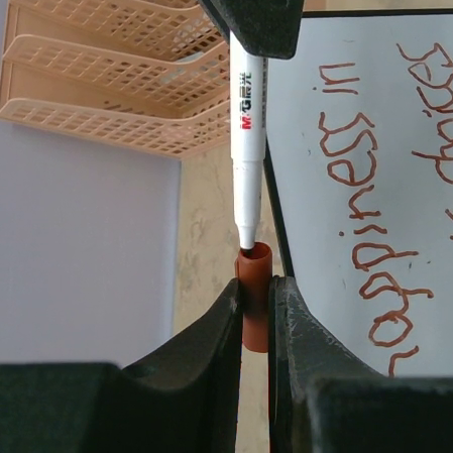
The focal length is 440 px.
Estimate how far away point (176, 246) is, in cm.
72.4
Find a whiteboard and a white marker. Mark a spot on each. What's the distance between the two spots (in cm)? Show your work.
Whiteboard: at (438, 271), depth ≈ 28.3 cm
White marker: at (245, 64), depth ≈ 11.1 cm
Offset in the image plane ≈ 13.3 cm
Depth offset = 28.3 - 11.1 = 17.2 cm
Straight-line distance = √(offset in the image plane² + depth offset²) = √(13.3² + 17.2²) = 21.7 cm
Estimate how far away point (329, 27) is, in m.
0.33
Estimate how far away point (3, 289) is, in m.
0.56
